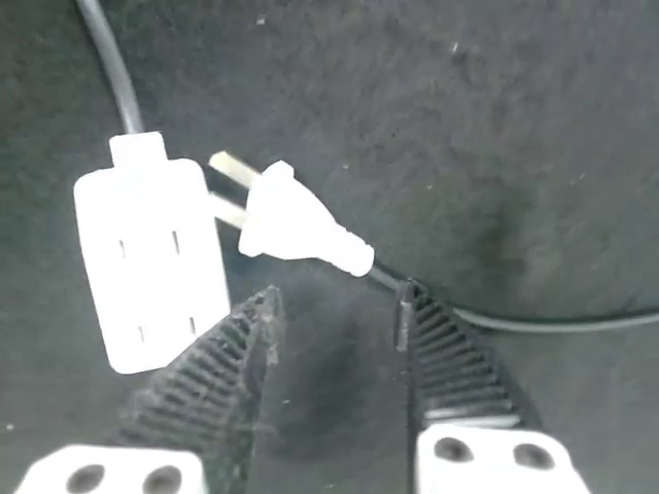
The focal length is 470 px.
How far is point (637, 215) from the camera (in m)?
0.16
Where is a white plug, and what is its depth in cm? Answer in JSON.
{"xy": [286, 225], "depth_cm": 12.7}
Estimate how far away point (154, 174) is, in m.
0.11
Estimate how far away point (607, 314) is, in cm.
16.6
